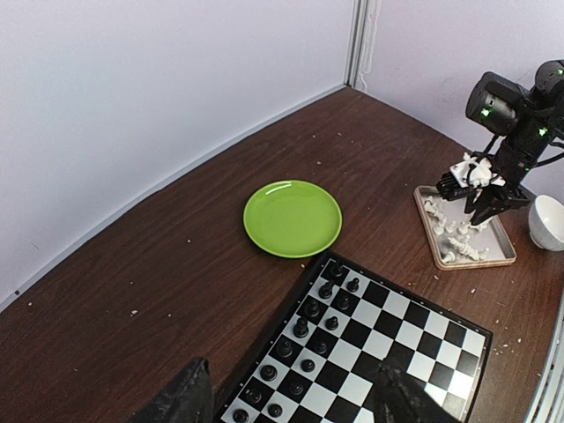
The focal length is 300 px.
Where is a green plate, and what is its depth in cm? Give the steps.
Pixel: (293, 218)
Opposite edges: (243, 219), (341, 219)
Size in pixels = 341 - 243 = 98 px
Real size: about 15.1 cm
Depth = focal length * real size / size in pixels = 300 * 15.1 / 98 = 46.2 cm
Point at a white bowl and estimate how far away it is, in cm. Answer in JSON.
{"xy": [547, 211], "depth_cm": 44.5}
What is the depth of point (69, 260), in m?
0.407
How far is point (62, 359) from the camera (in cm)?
30.7
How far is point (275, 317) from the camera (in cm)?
37.3
